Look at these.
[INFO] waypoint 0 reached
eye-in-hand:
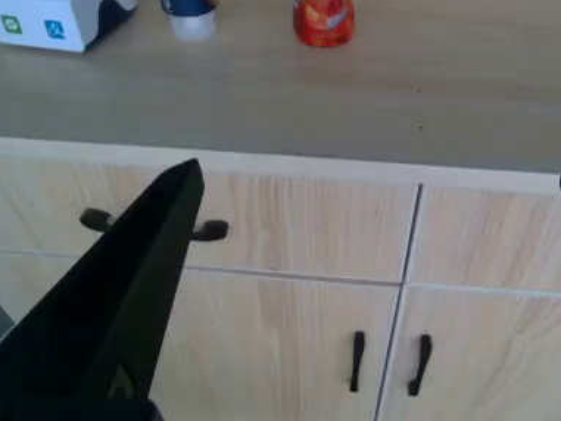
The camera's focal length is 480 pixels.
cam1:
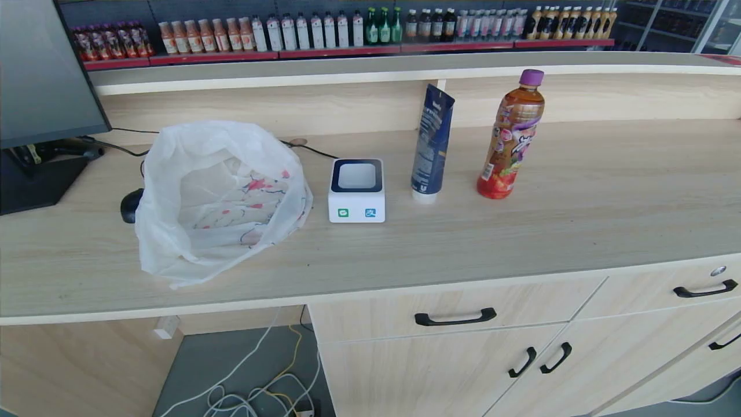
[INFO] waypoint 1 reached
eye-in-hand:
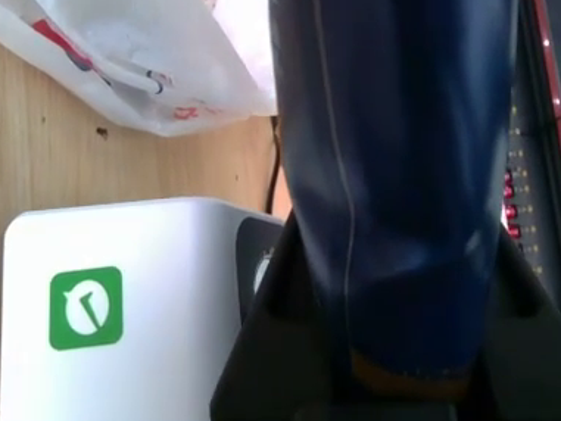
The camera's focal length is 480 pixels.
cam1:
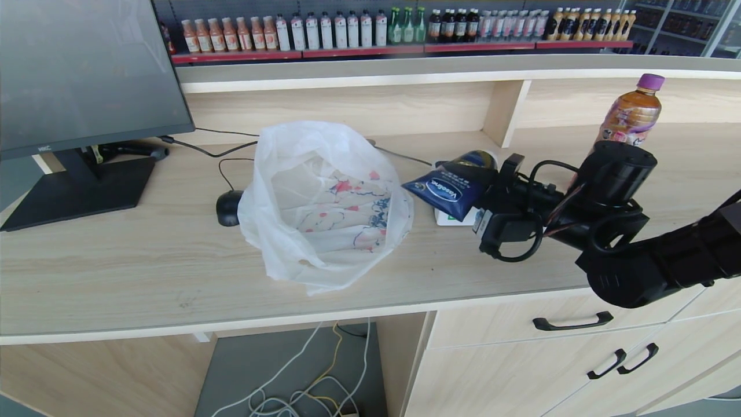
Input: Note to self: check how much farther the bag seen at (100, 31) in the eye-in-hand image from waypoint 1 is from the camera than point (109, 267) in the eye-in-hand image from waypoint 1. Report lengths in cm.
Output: 2.4
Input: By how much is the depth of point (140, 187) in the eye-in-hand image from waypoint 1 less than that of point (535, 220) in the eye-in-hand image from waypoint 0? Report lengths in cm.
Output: 19.1
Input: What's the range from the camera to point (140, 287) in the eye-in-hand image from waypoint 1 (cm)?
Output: 12.5
